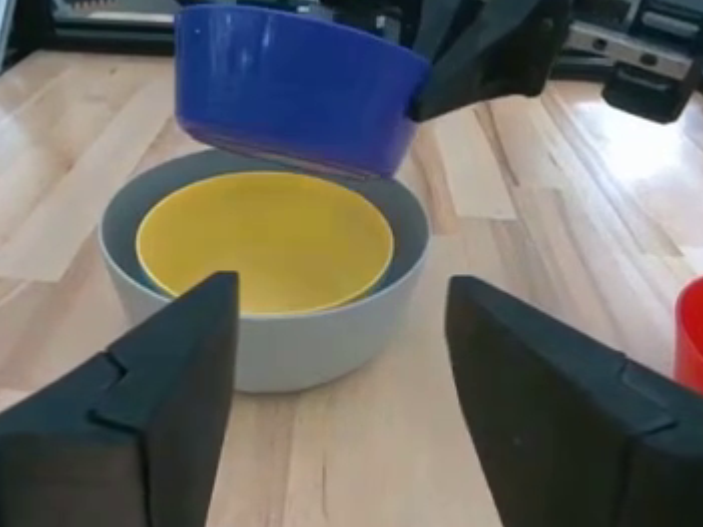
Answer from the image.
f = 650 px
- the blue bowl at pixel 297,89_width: 5 centimetres
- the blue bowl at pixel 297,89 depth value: 24 centimetres
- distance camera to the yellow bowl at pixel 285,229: 36 centimetres
